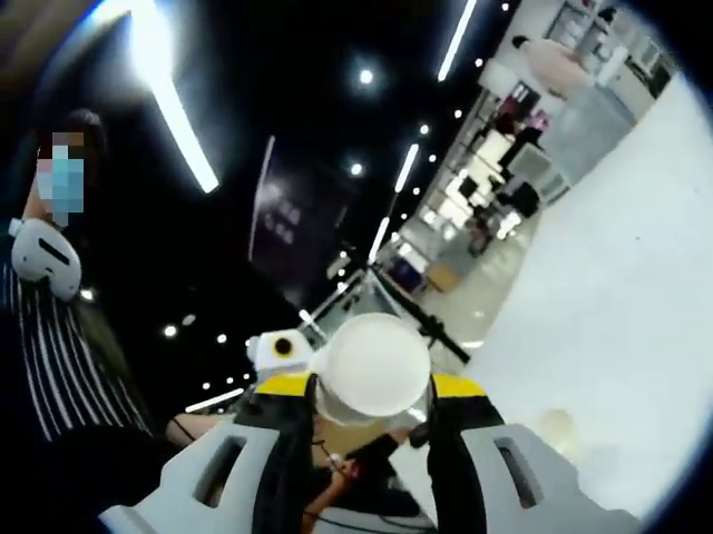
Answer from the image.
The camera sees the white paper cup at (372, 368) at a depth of 0.09 m.
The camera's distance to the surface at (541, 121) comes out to 1.79 m.
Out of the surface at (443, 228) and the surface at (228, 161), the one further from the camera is the surface at (443, 228).
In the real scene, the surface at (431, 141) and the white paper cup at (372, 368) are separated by 5.66 m, point to point.
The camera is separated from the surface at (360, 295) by 6.59 m.
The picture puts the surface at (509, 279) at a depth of 2.98 m.
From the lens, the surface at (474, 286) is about 4.24 m away.
